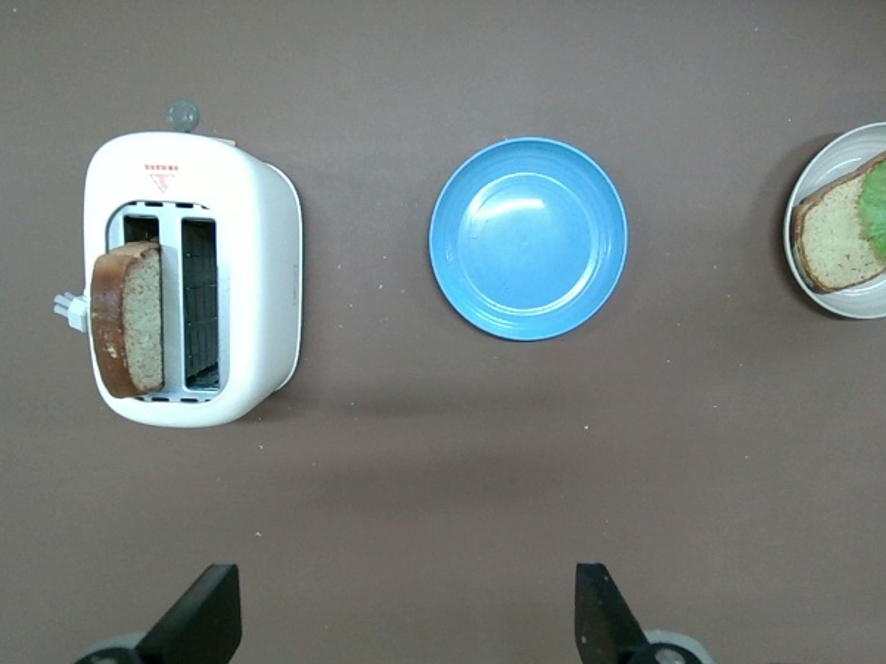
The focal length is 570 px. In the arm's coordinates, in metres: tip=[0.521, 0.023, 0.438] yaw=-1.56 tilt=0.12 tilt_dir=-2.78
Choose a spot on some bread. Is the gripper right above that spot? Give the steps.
Bread: at (127, 273)
Spot straight below the gripper: (419, 337)
Offset right in the picture ~ -0.187 m
Offset up in the picture ~ 0.081 m
Picture right, in the arm's axes = (cos(yaw), sin(yaw)) = (cos(-1.56), sin(-1.56)) = (0.011, -1.000)
Picture up, in the arm's axes = (-sin(yaw), cos(yaw)) = (1.000, 0.011)
Move = offset right * picture right + offset up * picture up = -0.187 * (0.011, -1.000) + 0.081 * (1.000, 0.011) = (0.079, 0.188) m
New position = tip + move = (0.521, 0.023) + (0.079, 0.188) = (0.600, 0.211) m
Length of the move = sqrt(0.079**2 + 0.188**2) = 0.204 m
Lined up (within 0.02 m)? 0.204 >= 0.02, so no
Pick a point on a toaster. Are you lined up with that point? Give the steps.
Toaster: at (220, 210)
Spot straight below the gripper: (419, 337)
Offset right in the picture ~ -0.141 m
Offset up in the picture ~ 0.124 m
Picture right, in the arm's axes = (cos(yaw), sin(yaw)) = (cos(-1.56), sin(-1.56)) = (0.011, -1.000)
Picture up, in the arm's axes = (-sin(yaw), cos(yaw)) = (1.000, 0.011)
Move = offset right * picture right + offset up * picture up = -0.141 * (0.011, -1.000) + 0.124 * (1.000, 0.011) = (0.122, 0.142) m
New position = tip + move = (0.521, 0.023) + (0.122, 0.142) = (0.643, 0.165) m
Length of the move = sqrt(0.122**2 + 0.142**2) = 0.187 m
Lined up (within 0.02 m)? 0.187 >= 0.02, so no
